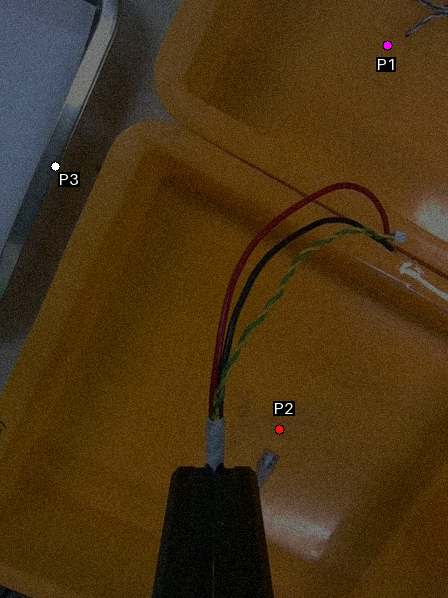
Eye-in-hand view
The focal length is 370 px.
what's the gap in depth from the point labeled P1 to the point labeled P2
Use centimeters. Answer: 5.4
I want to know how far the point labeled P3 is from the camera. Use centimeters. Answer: 22.2
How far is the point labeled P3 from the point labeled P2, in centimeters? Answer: 24.4
